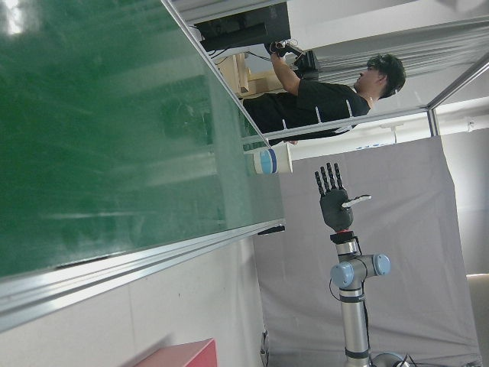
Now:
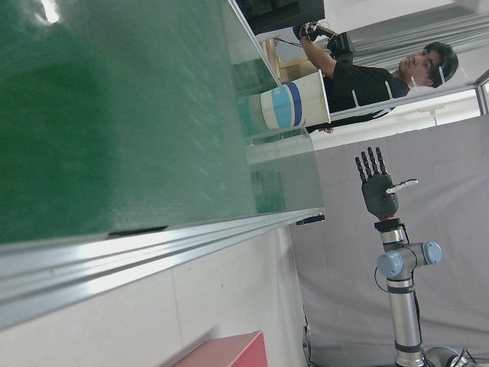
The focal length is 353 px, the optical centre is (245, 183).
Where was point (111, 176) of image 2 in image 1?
[61, 217]
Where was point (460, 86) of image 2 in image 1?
[414, 109]
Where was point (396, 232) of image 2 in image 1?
[350, 244]
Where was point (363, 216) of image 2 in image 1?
[322, 228]
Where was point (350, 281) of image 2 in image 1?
[308, 290]
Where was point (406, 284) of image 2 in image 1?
[356, 293]
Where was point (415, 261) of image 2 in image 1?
[365, 272]
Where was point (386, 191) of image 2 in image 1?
[342, 205]
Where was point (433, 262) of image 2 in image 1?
[382, 273]
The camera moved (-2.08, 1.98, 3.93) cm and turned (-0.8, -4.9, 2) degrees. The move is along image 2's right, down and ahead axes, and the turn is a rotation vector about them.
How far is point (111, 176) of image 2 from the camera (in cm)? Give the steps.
In image 1: (61, 217)
Lens distortion: small
With the camera's turn undone = (61, 217) rotated by (0.8, 4.9, -2) degrees = (99, 216)
Parallax in y = 216 − 176 = 40 px
Pixels from centre = 216 − 183 = 33 px
Depth = (focal length × move down − pixels from centre × move ahead) / parallax = (353 × 1.98 − 33 × 3.93) / 40 = (698.94 − 129.69) / 40 = 569.25 / 40 = 14.2 cm
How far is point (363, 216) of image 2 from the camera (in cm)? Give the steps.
In image 1: (322, 228)
Lens distortion: small
With the camera's turn undone = (322, 228) rotated by (0.8, 4.9, -2) degrees = (356, 221)
Parallax in x = 356 − 363 = -7 px, too small to triangulate
Estimated depth ≈ 157.8 cm
